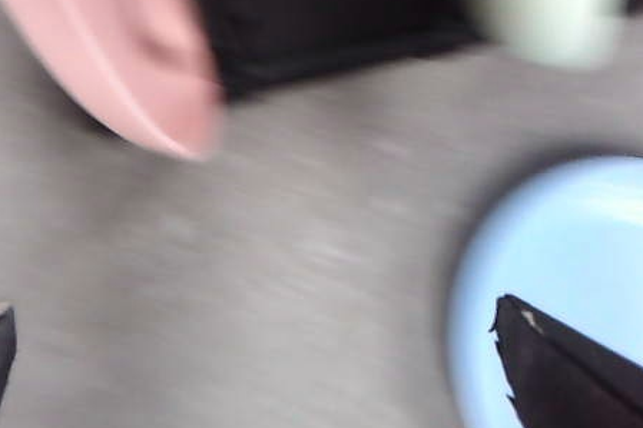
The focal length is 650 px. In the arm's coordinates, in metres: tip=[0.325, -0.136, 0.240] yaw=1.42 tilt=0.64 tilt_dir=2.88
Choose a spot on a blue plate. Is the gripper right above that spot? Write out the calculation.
Blue plate: pixel (590, 292)
Spot straight below the gripper: (227, 339)
Offset right in the picture ≈ 0.187 m
Offset up in the picture ≈ 0.021 m
Picture right, in the arm's axes = (cos(yaw), sin(yaw)) = (cos(1.42), sin(1.42)) = (0.150, 0.989)
Picture up, in the arm's axes = (-sin(yaw), cos(yaw)) = (-0.989, 0.150)
Move = offset right × picture right + offset up × picture up = 0.187 × (0.150, 0.989) + 0.021 × (-0.989, 0.150) = (0.007, 0.188) m
Goal = tip + move = (0.325, -0.136) + (0.007, 0.188) = (0.332, 0.052) m
Length of the move = √(0.007² + 0.188²) = 0.188 m
Lined up (within 0.02 m)? 0.188 ≥ 0.02, so no
